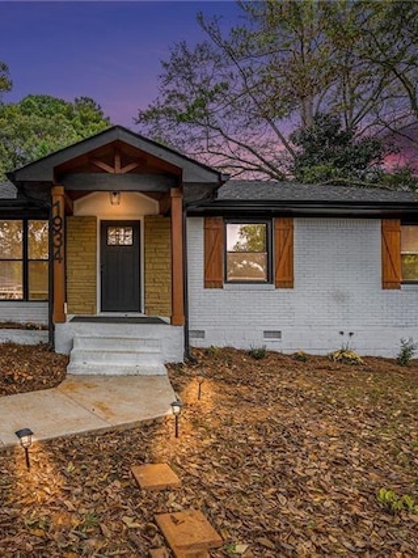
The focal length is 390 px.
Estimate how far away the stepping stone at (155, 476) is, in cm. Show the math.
Edge pixels: (133, 477), (177, 475)
True span ≈ 32.3 cm
Span in the image = √((177 − 133)² + (477 − 475)²) = 44 px
Distance = focal length × true span ÷ span in the image = 390 × 32.3 ÷ 44 = 286.3 cm
